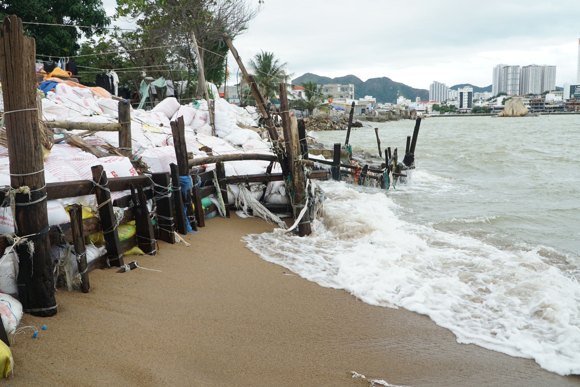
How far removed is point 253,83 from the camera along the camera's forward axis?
28.3ft

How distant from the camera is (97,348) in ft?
8.98

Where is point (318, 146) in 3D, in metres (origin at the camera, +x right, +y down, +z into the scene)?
(1.50, -2.50, 20.36)

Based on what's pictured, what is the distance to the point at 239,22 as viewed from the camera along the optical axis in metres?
20.7

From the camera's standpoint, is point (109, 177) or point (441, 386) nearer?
point (441, 386)

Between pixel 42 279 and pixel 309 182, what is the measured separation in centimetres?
463

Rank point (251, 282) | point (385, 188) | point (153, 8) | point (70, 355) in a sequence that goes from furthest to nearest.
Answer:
1. point (153, 8)
2. point (385, 188)
3. point (251, 282)
4. point (70, 355)

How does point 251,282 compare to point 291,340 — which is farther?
point 251,282

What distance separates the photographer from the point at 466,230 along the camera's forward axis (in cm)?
739

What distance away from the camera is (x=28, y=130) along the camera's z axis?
2.78 metres

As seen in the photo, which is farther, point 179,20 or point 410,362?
point 179,20

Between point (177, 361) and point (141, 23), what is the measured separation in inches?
819

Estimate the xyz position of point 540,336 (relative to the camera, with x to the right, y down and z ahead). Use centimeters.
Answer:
(234, 134, 363)

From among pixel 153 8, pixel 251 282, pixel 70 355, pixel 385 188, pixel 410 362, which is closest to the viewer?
pixel 70 355

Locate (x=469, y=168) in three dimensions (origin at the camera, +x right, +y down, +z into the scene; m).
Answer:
(8.25, -1.14, 17.78)

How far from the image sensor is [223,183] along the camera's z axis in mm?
6898

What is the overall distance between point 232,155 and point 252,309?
3.56 m

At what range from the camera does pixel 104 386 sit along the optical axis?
240cm

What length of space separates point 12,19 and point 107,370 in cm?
243

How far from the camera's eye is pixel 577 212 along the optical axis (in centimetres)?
918

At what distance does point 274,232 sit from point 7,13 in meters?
20.7

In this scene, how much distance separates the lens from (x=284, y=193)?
732cm

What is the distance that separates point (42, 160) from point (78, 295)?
124 cm
